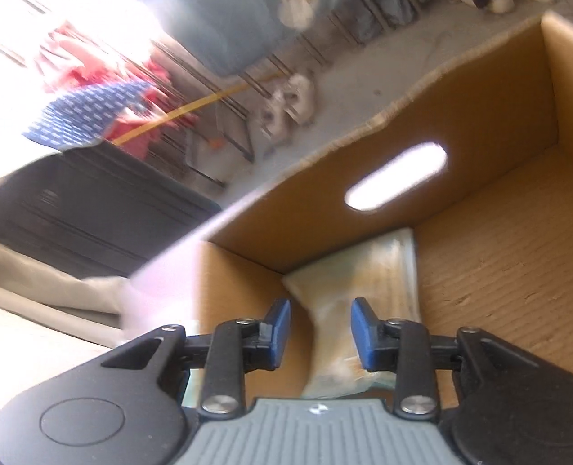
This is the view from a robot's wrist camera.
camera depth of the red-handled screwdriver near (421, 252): Not visible.
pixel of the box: (539, 268)
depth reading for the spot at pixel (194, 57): 1.109 m.
